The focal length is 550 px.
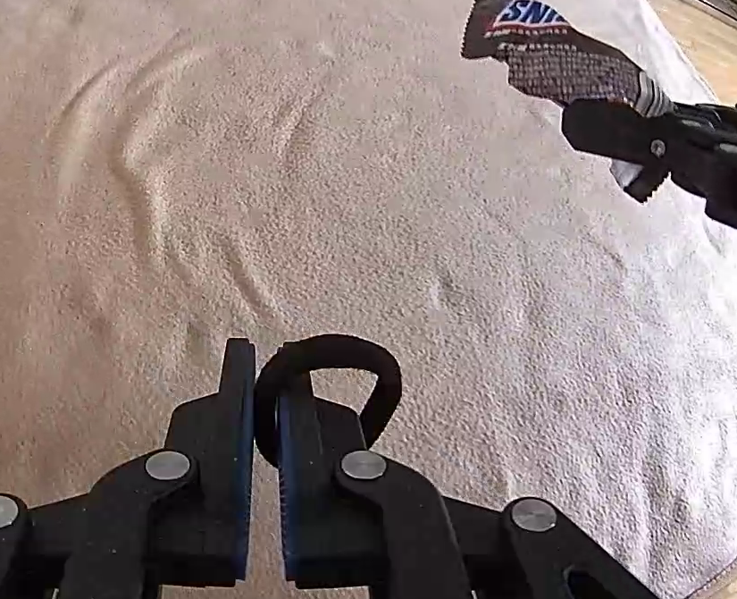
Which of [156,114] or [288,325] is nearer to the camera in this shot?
[288,325]

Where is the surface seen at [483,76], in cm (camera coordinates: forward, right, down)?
(30.7, 7.3, -13.0)

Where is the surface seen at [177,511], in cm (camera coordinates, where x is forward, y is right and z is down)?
(7.1, -2.6, 3.1)

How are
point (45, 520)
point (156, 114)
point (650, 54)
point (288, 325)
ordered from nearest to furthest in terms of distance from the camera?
point (45, 520), point (288, 325), point (156, 114), point (650, 54)

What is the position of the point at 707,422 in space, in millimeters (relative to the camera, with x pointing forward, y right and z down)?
(252, 185, 71)

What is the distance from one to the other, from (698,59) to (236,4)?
1574 mm

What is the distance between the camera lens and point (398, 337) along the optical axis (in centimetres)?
20.9

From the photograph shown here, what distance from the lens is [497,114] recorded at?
0.962 feet

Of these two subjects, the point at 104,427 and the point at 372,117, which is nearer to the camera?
the point at 104,427

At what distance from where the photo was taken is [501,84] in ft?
1.019

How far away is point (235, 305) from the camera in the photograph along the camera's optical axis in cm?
19.2

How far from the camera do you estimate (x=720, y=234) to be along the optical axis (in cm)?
33.4

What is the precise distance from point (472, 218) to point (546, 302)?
0.052 m

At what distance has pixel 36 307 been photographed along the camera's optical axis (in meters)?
0.164

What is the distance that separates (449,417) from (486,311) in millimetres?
50

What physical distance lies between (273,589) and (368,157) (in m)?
0.182

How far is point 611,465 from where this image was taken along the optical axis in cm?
21.9

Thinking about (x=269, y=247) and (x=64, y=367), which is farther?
(x=269, y=247)

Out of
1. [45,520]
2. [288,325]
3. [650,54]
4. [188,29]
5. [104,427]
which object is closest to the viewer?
[45,520]

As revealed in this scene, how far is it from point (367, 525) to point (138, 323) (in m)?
0.131

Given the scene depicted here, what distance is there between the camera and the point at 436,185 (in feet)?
0.825

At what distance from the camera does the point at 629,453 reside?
0.225m

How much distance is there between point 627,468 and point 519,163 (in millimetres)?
163
